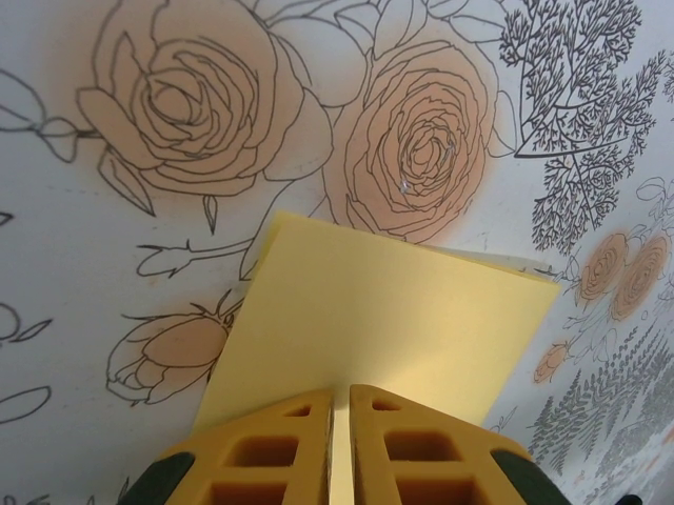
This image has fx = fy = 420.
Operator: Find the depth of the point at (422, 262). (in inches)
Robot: 3.5in.
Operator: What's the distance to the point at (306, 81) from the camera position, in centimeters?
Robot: 6.1cm.
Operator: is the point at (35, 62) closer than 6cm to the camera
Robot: Yes.
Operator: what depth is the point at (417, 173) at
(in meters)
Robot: 0.080m.
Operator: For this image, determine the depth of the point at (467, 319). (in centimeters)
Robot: 10.8cm.
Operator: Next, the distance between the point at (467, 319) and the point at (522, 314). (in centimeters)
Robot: 2.7cm.
